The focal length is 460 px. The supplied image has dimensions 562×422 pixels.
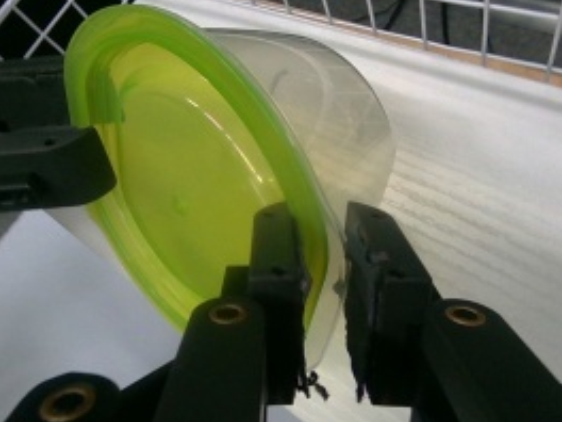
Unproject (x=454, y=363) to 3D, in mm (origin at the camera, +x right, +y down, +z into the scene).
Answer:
(23, 20, 62)

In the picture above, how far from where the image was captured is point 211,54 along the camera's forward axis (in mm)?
100

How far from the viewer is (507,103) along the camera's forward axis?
0.582 feet

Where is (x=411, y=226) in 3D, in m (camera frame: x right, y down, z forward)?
(0.048, 0.006, 0.172)

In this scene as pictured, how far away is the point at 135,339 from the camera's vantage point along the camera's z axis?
0.420 metres

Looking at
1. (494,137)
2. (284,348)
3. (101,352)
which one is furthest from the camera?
(101,352)

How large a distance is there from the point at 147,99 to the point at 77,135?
0.023m

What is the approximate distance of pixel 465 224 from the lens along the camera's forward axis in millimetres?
166

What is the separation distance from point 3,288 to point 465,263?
50.9 cm

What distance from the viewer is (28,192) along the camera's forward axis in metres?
0.130

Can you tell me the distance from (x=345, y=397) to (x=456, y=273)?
0.186ft

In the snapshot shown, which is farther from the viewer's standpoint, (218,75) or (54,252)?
(54,252)

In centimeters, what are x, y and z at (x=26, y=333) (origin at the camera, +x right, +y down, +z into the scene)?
(-26.2, 12.6, 46.7)

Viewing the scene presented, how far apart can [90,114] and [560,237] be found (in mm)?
157

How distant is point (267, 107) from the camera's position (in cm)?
10.0

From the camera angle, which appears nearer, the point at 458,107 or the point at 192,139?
the point at 192,139

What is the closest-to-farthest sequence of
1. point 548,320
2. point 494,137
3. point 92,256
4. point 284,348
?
point 284,348, point 548,320, point 494,137, point 92,256

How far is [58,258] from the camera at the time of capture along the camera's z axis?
19.38 inches

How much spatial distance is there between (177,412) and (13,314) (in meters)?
0.519

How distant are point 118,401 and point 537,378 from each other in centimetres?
5.3

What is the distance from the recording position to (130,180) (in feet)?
0.526

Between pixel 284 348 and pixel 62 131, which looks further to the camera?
pixel 62 131

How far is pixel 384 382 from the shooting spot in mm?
80
